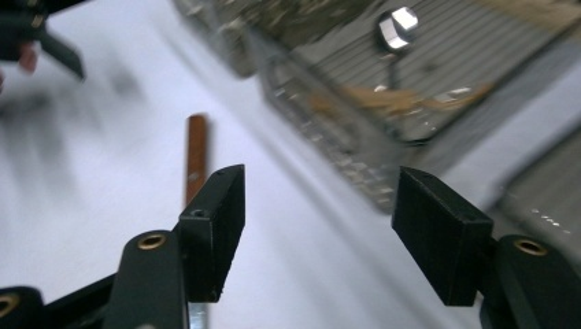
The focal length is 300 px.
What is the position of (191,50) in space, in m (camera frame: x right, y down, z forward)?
(-0.106, -0.123, 0.318)

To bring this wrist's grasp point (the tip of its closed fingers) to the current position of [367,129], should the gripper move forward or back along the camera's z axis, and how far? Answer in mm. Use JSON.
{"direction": "forward", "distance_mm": 32}

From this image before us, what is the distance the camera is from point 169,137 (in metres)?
0.251

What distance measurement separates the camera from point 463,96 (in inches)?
9.14

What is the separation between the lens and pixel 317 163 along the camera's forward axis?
0.709ft

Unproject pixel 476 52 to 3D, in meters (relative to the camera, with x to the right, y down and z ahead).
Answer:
(0.162, -0.098, 0.258)

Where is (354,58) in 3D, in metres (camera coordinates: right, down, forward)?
(0.059, -0.098, 0.275)

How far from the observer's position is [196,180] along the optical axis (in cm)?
21.0

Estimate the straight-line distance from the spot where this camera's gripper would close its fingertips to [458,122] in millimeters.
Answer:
72

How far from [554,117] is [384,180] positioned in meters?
0.152

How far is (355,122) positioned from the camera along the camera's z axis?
0.494 feet

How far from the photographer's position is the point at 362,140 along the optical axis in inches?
6.10

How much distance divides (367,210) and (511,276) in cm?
13.6

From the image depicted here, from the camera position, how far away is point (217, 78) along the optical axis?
28.6 cm

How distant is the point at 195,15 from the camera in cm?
28.5

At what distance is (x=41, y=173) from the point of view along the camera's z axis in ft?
0.816

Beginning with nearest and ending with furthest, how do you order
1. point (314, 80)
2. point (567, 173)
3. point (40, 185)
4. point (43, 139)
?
point (314, 80) → point (567, 173) → point (40, 185) → point (43, 139)

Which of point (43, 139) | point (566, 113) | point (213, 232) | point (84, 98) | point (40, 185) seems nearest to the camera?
point (213, 232)

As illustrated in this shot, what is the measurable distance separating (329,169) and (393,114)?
7.0 cm

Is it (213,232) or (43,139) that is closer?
(213,232)

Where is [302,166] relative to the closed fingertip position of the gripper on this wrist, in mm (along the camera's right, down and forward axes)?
(0, -5, 104)

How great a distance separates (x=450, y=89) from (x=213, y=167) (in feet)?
0.649

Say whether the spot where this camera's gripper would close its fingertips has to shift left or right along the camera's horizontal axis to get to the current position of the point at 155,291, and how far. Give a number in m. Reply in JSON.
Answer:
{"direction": "left", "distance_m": 0.032}

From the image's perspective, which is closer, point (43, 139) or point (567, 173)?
point (567, 173)

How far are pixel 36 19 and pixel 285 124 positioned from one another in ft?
0.704

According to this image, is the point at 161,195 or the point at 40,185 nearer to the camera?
the point at 161,195

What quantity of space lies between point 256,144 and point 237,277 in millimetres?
100
